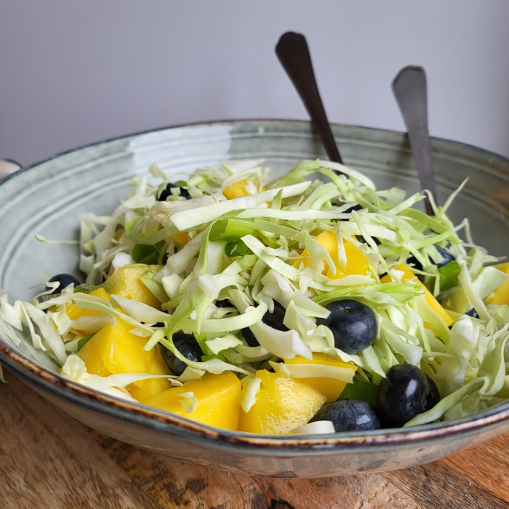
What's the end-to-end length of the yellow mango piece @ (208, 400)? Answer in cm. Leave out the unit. 2.8
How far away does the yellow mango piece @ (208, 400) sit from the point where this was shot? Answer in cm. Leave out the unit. 21.8
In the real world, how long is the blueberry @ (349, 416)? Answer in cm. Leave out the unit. 1.7
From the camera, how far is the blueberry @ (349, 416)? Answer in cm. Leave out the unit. 22.0
